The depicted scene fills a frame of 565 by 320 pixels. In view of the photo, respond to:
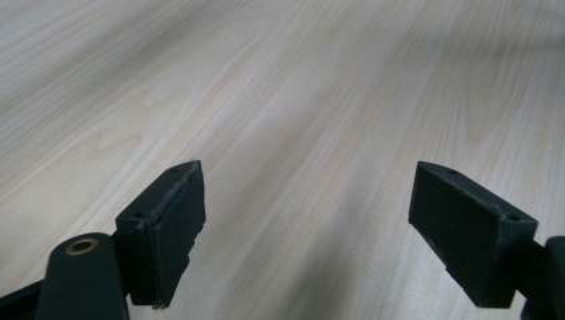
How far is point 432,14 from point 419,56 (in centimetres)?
5.7

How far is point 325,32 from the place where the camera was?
0.22 meters

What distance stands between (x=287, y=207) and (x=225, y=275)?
43 mm

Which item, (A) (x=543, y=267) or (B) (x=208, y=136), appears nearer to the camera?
(A) (x=543, y=267)

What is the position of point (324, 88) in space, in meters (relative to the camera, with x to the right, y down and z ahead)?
(0.027, -0.046, 0.187)

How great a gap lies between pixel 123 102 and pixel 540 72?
0.28 meters

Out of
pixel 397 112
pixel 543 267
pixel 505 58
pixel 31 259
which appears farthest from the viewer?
pixel 505 58

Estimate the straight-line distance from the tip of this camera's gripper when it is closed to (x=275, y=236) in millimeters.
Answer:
40

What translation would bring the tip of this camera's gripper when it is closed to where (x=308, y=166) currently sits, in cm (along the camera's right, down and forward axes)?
(0.4, -0.4, 4.5)

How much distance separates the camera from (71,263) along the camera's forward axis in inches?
2.30

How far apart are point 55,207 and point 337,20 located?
0.725 feet

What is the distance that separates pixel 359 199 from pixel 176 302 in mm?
97

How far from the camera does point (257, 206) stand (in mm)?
146

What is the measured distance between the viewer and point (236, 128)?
17.0 cm

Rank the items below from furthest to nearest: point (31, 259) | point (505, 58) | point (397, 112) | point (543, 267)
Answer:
point (505, 58), point (397, 112), point (31, 259), point (543, 267)

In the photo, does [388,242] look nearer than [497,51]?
Yes

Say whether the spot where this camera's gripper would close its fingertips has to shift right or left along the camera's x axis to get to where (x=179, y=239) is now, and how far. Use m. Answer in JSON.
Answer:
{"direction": "left", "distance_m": 0.037}

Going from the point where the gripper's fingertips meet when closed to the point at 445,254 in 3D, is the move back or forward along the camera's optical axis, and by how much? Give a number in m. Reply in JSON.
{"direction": "back", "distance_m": 0.031}

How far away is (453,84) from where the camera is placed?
191mm

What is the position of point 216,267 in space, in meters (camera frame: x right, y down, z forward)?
(-0.030, 0.049, 0.131)

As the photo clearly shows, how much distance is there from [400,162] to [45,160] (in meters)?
0.20

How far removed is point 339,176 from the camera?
155 millimetres

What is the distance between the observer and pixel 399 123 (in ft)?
0.57

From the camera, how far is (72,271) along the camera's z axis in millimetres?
56

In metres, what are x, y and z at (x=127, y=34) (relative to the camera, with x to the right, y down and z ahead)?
(-0.115, -0.093, 0.212)

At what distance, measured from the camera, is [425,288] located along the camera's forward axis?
0.13 metres

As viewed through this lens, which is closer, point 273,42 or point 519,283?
point 519,283
